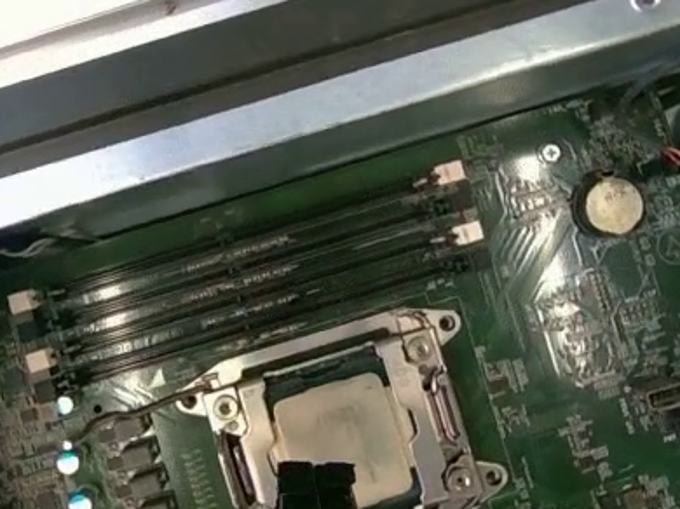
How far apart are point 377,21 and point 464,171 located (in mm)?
158

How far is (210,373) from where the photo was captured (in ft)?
0.781

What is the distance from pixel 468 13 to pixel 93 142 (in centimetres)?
5.5

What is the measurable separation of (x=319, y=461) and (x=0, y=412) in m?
0.113

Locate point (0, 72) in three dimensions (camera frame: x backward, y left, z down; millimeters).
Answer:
(-259, 134, -72)

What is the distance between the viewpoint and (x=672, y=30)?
4.01 inches

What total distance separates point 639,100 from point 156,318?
0.186m

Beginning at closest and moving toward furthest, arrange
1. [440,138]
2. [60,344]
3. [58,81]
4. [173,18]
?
[58,81] < [60,344] < [440,138] < [173,18]

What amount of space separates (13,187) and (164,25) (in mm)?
197

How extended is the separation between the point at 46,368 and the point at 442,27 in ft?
0.585

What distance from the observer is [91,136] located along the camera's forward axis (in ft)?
0.301

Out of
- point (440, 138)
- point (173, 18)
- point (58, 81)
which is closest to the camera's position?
point (58, 81)

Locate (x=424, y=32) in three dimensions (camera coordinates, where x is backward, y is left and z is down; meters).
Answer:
(-0.096, -0.012, -0.031)

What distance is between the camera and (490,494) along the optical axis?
0.812 feet

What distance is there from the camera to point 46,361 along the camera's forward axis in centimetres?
21.7

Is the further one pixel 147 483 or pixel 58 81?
pixel 147 483

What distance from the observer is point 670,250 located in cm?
25.4

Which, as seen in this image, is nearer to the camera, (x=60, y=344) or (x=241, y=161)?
(x=241, y=161)

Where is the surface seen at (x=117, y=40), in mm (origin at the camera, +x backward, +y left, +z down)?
(-266, 89, -85)

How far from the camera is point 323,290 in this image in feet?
0.795

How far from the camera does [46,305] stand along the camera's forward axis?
223 millimetres

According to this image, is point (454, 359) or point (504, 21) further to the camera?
point (454, 359)

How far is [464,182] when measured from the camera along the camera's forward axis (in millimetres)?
246
